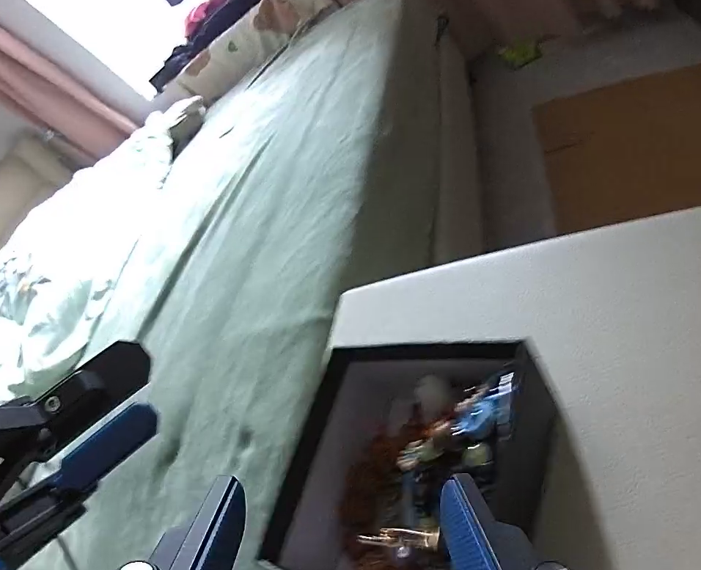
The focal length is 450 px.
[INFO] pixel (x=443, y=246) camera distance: 60 cm
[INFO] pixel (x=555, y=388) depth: 20 cm
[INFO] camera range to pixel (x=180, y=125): 147 cm
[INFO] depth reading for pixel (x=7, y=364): 72 cm
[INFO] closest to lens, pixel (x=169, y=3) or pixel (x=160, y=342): pixel (x=160, y=342)
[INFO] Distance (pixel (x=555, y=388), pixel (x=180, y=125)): 158 cm
